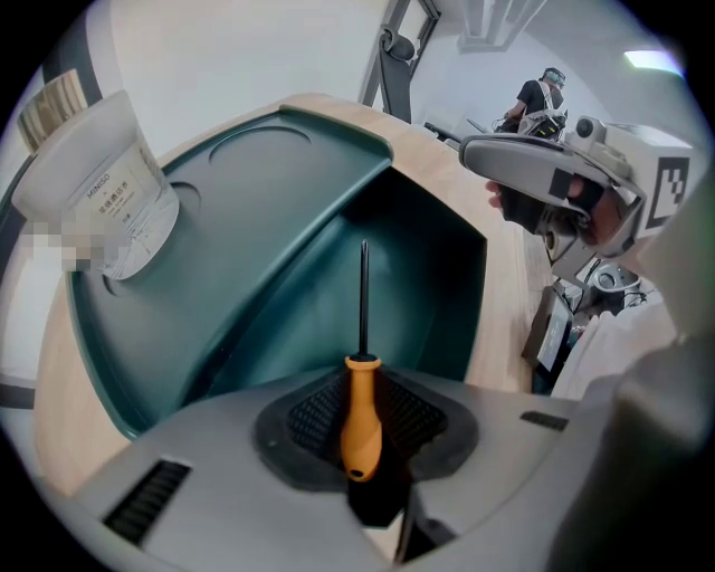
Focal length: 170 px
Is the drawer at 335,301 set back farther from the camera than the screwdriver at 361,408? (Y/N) Y
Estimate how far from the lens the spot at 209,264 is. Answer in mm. 61 millimetres
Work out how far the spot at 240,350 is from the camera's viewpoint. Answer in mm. 103 millimetres
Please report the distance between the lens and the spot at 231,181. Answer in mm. 79 millimetres
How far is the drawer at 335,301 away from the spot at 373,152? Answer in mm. 126 millimetres
